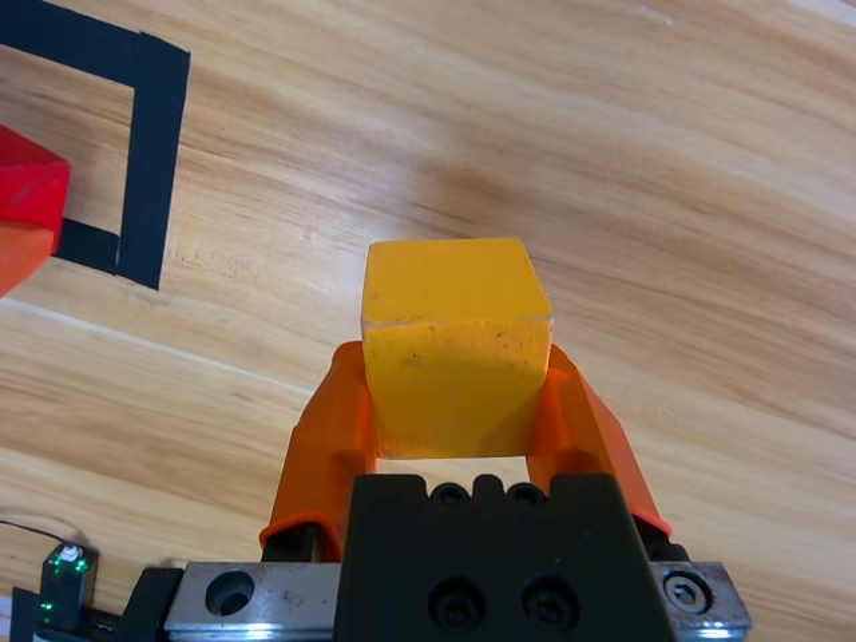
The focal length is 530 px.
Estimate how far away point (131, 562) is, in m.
0.31
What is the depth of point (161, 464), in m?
0.28
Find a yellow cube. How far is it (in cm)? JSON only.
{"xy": [456, 310], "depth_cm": 11.0}
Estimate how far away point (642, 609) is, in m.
0.06
